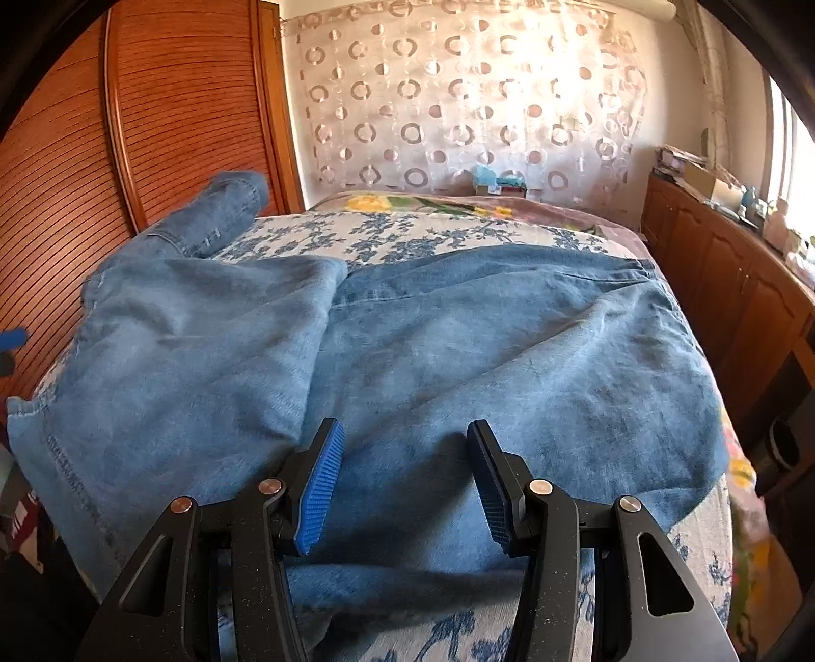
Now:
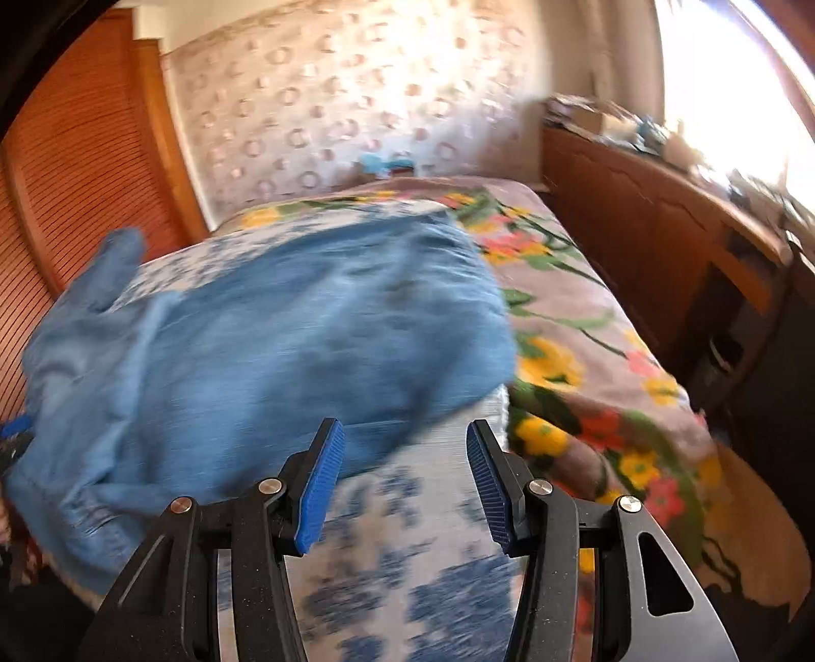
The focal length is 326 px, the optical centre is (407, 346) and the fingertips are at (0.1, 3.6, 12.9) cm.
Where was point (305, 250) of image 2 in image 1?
[519, 262]
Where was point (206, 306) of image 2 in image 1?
[407, 297]
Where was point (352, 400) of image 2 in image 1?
[637, 468]
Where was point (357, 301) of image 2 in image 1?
[609, 347]
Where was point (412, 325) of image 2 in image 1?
[670, 389]
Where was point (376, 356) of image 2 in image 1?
[649, 419]
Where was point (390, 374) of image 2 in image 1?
[666, 442]
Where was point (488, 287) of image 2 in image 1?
[704, 362]
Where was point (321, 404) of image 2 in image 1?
[604, 467]
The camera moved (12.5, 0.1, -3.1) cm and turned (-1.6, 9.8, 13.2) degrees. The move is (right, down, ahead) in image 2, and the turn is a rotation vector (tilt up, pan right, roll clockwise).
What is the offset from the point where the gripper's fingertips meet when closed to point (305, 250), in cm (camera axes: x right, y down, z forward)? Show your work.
Same point in image 1: (519, 262)
Lens distortion: too large to triangulate
Depth by eye ~ 28.0 cm
Right of the camera ~ -9.4 cm
Down from the camera ~ -8.8 cm
Offset = (right, down, depth) - fingertips = (-9.4, -8.8, 28.0) - (0.1, 3.6, 12.9) = (-9.5, -12.4, 15.1) cm
Is that point where the fingertips would close? no
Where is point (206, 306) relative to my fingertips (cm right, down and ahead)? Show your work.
Same point in image 1: (407, 297)
Lens distortion: too large to triangulate
Depth by eye ~ 22.9 cm
Right of the camera ~ -16.6 cm
Down from the camera ~ -3.3 cm
Offset = (right, down, depth) - fingertips = (-16.6, -3.3, 22.9) - (0.1, 3.6, 12.9) = (-16.7, -6.9, 10.0) cm
Is that point where the fingertips would close? no
